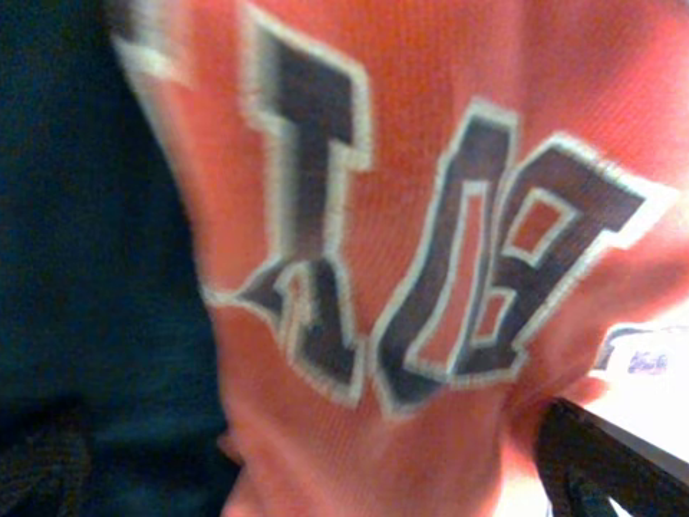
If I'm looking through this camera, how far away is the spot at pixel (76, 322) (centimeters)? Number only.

7.3

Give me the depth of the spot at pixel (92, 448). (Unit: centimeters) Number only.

7.9

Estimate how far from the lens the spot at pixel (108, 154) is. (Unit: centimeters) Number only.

6.8

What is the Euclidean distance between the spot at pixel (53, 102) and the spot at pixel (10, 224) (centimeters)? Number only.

1.9

